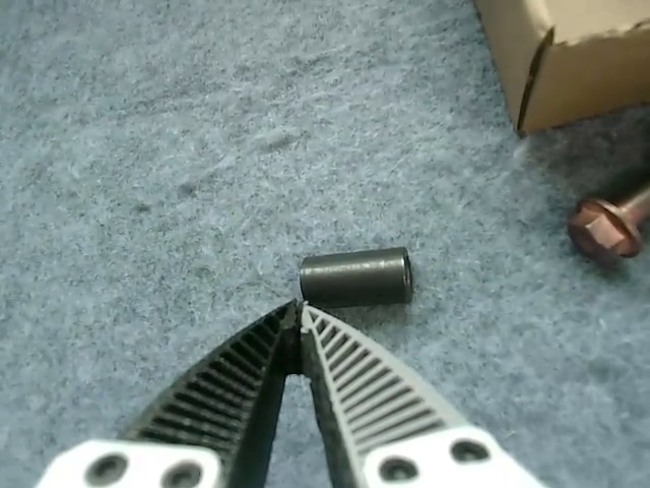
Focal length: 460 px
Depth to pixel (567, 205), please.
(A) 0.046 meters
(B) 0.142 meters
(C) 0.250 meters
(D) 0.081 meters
B

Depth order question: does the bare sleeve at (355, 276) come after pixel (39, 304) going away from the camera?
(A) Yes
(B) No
B

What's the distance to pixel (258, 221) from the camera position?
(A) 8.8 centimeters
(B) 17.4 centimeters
B

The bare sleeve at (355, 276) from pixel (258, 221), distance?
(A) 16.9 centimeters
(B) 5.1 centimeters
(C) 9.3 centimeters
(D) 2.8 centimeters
B

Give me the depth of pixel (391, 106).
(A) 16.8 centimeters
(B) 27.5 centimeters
A

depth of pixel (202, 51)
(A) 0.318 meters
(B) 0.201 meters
B

